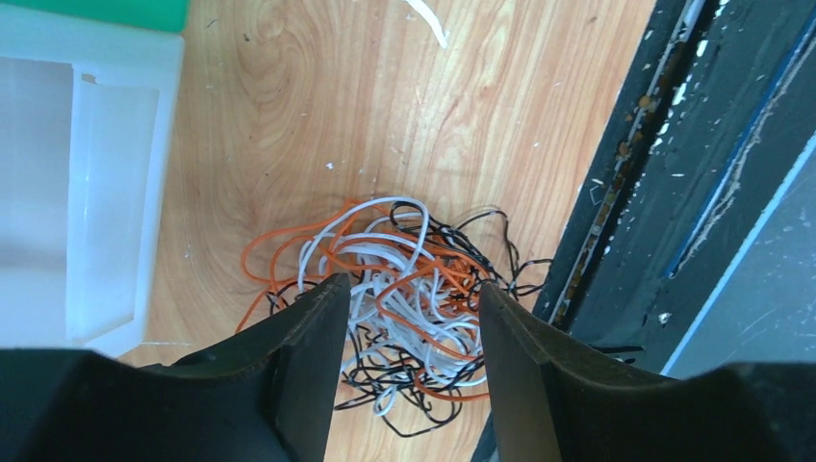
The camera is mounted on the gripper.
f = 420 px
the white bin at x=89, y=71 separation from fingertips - 4 in
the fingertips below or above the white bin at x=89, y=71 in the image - below
